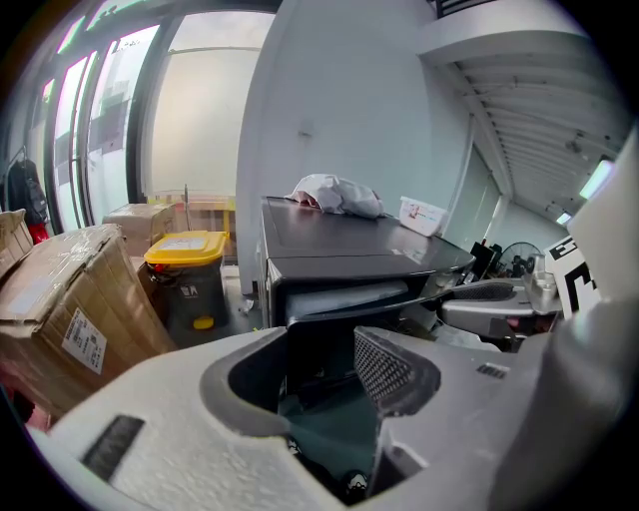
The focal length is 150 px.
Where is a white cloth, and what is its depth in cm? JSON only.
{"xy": [333, 194], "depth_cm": 38.7}
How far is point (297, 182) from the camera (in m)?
0.887
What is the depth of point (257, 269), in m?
1.058
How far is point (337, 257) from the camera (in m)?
0.169
